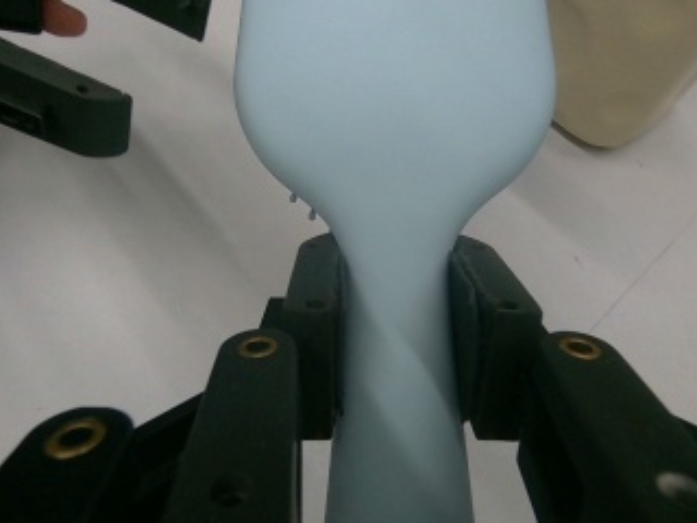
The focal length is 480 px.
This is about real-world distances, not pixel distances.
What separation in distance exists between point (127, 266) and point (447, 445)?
181 mm

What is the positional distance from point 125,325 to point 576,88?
0.233 metres

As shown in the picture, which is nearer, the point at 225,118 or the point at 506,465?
the point at 506,465

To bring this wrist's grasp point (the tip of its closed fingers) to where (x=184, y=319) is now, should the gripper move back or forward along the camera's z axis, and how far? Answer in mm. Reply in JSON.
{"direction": "forward", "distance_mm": 94}

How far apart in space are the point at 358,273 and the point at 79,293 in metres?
0.169

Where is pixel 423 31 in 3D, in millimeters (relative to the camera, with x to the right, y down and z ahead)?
(14, -43, 88)

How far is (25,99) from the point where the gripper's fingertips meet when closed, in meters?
0.105

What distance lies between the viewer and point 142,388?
0.193 m

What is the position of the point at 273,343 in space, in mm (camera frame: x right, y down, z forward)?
(-12, 13, 73)

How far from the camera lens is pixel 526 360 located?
76mm

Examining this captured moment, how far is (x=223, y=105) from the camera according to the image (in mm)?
262

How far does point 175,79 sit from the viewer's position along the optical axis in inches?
10.69

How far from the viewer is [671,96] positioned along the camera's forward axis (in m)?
0.219

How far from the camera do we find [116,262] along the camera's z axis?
0.219 meters

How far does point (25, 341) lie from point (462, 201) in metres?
0.198

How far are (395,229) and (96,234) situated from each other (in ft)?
0.599

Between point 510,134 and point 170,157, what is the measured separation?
19.8 centimetres

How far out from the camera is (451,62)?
89mm

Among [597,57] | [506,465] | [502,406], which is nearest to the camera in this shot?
[502,406]

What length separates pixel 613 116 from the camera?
22.0 centimetres

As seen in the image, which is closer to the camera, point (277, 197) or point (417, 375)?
point (417, 375)

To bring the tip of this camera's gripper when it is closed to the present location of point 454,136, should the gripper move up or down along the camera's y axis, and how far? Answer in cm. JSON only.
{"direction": "up", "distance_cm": 3.1}

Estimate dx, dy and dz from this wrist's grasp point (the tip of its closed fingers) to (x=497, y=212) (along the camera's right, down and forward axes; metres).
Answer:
(0.063, -0.030, 0.119)

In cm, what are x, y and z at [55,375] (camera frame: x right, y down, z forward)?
(-12.0, 4.7, 19.5)

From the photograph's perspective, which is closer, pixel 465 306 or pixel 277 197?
pixel 465 306

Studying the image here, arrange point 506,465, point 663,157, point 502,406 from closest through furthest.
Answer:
point 502,406 → point 506,465 → point 663,157

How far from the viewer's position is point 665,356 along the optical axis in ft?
0.650
